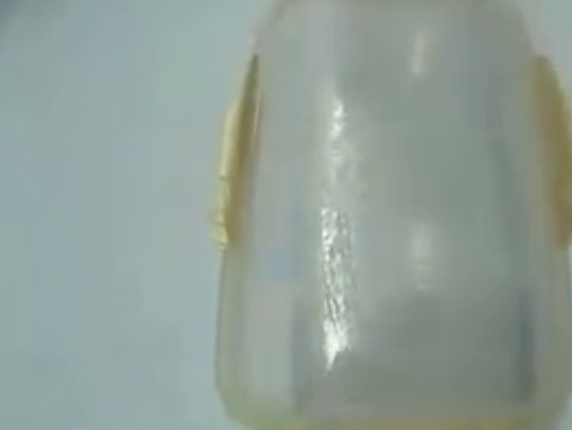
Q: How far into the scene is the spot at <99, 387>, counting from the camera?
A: 23.8 centimetres
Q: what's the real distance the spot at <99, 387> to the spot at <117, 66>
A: 22.4 centimetres
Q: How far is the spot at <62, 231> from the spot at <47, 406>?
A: 11.1 centimetres
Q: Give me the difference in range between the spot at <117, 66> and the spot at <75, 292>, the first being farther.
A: 6.2 centimetres
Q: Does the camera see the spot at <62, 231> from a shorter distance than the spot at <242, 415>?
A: No
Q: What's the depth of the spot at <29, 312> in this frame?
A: 27.3 centimetres
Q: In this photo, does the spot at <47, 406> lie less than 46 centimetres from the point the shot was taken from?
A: Yes
